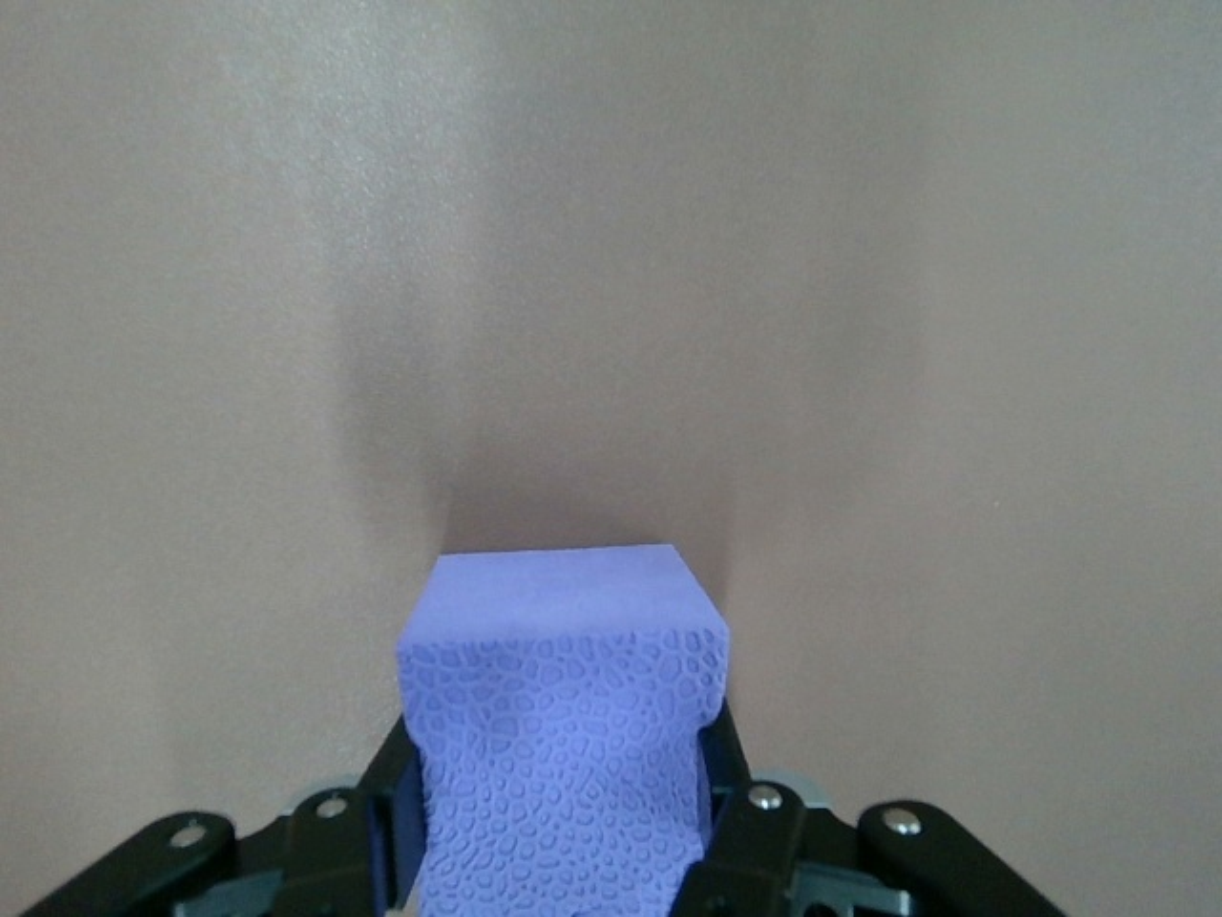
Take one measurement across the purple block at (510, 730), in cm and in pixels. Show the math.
Physical size ≈ 5.1 cm
Endpoints: (409, 730), (697, 730)
Apparent size = 697 - 409 = 288 px
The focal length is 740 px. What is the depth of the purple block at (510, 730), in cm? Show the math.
Depth = focal length * physical size / apparent size = 740 * 5.1 / 288 = 13.1 cm
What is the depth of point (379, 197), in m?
0.175
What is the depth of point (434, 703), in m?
0.128
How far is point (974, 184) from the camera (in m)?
0.189
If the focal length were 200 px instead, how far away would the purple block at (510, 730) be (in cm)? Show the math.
Depth = focal length * physical size / apparent size = 200 * 5.1 / 288 = 3.5 cm
